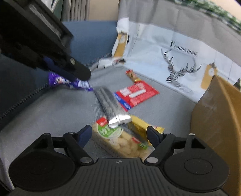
The green label at (106, 130) vs the surface at (72, 61): is the first one farther from the camera? True or false?
true
What's the as-the-crow-flies distance from the green label at (106, 130) to the small red-brown bar at (132, 76)?
approximately 22.3 cm
What's the z-distance of the surface at (142, 51) from the camera?
approximately 46.8 cm
How far back from the lens is the long silver packet at (108, 104)?
approximately 21.9 cm
Between the surface at (154, 66) and the long silver packet at (108, 104), what's the distance?
approximately 32.4 cm
What's the distance to the yellow packet at (141, 124) from the camera position?
approximately 17.7 cm
